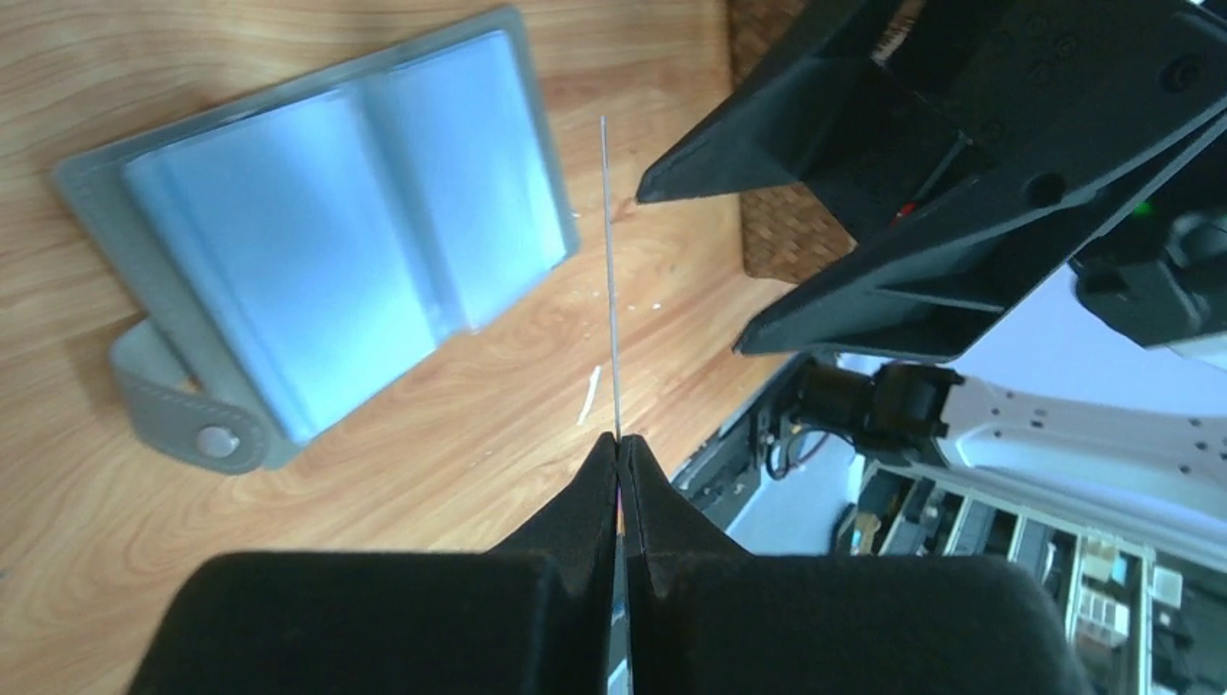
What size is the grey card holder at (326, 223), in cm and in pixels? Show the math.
Real size ≈ 16.1 cm
Edges: (141, 323), (561, 178)
Size in pixels = √((561 − 141)² + (323 − 178)²) = 444 px
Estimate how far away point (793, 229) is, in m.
0.415
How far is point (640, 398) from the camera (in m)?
0.390
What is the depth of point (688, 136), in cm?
19.3
